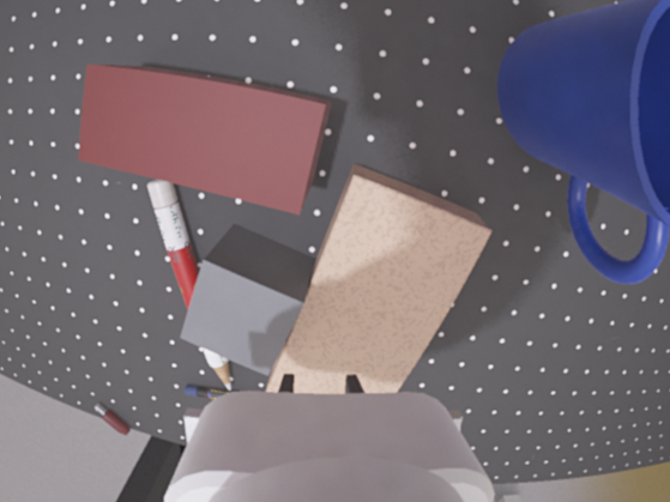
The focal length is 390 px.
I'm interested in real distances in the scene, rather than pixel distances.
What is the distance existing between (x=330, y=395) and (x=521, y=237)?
15.1cm

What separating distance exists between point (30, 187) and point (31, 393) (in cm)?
220.8

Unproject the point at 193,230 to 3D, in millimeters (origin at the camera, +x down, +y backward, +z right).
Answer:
(-11, -215, -81)

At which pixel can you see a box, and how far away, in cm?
(379, 285), 19.1 cm

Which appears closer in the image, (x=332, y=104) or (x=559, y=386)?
(x=332, y=104)

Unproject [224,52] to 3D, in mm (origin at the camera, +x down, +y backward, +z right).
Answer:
(-101, -175, -55)

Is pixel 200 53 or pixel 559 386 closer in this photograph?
pixel 200 53

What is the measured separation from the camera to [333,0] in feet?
0.537

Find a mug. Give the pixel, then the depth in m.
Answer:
[593,114], 0.098 m

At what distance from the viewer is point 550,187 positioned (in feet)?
0.641

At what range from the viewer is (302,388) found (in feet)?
0.725

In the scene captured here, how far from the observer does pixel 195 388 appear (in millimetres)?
259

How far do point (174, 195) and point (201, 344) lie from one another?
8.2cm

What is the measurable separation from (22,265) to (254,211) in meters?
0.202

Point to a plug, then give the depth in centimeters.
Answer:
[113, 421], 28.1 centimeters

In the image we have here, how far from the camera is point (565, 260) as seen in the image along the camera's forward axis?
212 millimetres

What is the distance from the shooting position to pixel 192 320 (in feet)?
0.594

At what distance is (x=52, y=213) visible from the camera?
0.216 meters

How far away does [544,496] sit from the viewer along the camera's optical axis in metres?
1.716

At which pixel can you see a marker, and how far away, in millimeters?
(181, 255), 208 millimeters

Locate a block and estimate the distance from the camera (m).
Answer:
[247, 298], 0.174 m
